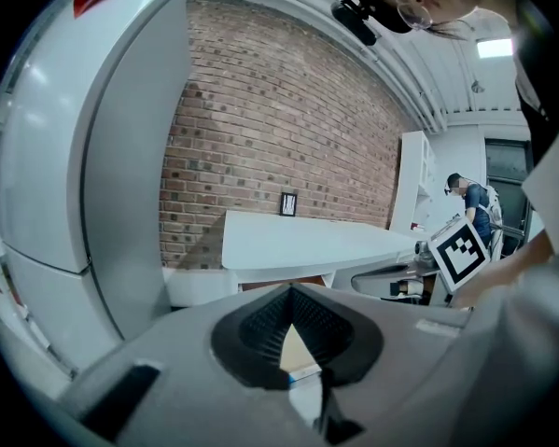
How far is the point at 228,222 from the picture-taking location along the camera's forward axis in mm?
548

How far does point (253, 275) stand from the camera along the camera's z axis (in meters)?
0.337

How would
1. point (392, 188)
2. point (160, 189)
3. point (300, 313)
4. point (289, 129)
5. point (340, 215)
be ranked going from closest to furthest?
point (300, 313) < point (160, 189) < point (289, 129) < point (340, 215) < point (392, 188)

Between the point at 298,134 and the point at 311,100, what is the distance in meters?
0.313

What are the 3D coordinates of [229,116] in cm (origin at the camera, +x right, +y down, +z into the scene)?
(-29.6, -60.7, 65.7)

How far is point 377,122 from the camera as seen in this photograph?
1060 mm

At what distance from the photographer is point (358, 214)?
122.6cm

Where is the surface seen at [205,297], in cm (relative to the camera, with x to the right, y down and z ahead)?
(-50.8, 50.9, 85.8)

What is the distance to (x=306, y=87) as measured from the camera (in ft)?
2.445

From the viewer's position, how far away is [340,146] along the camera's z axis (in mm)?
965

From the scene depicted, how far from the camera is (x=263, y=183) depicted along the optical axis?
0.836 meters

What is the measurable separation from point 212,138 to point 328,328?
89.1 centimetres

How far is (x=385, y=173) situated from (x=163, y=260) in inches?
83.28

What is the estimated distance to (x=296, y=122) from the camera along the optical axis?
800 millimetres

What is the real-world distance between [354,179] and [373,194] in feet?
1.194

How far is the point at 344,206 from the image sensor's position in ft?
3.712

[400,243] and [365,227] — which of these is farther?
[365,227]

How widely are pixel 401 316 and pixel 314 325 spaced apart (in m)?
0.050

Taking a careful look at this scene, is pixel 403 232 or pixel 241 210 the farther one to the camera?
pixel 403 232

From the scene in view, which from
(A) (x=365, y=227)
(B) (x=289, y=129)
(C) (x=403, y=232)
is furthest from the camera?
(C) (x=403, y=232)

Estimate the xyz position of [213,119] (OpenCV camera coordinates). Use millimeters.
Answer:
(-378, -571, 634)

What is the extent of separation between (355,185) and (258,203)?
34.30 inches

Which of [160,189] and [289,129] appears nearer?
[160,189]
